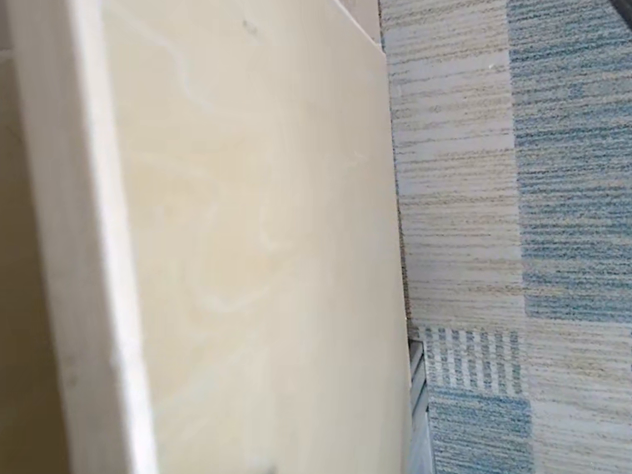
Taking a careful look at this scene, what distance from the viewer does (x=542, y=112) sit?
0.552 m

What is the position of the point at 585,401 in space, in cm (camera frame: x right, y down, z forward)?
(25.3, 14.7, 60.4)

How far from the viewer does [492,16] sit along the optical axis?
0.548 m

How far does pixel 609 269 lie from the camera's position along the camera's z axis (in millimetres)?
566

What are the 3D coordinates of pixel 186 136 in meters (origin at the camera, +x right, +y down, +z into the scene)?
(-0.016, -0.011, 0.064)

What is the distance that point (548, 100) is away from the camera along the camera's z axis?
0.549 metres

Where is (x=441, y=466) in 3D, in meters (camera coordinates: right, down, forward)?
(0.133, 0.240, 0.675)

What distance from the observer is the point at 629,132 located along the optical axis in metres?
0.533

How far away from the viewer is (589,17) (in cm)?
52.3

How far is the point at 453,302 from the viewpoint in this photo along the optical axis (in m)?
0.624

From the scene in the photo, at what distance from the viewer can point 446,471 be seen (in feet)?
2.216

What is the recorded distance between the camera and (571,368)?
1.969ft
